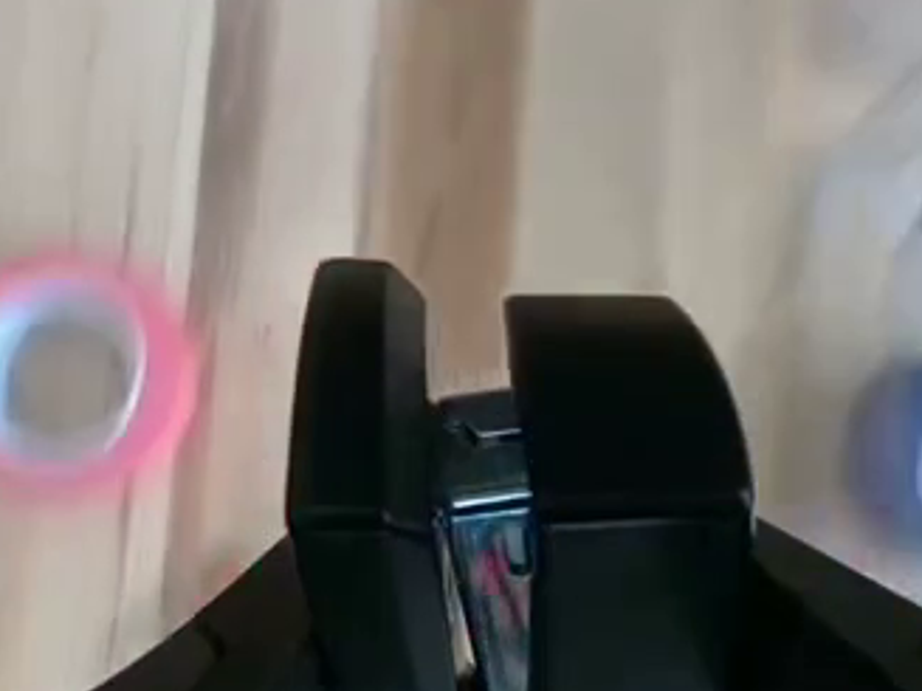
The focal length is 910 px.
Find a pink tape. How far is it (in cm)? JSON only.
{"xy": [57, 286], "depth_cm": 24.2}
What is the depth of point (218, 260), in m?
0.249
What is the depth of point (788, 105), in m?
0.269
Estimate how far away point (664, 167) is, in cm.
26.4
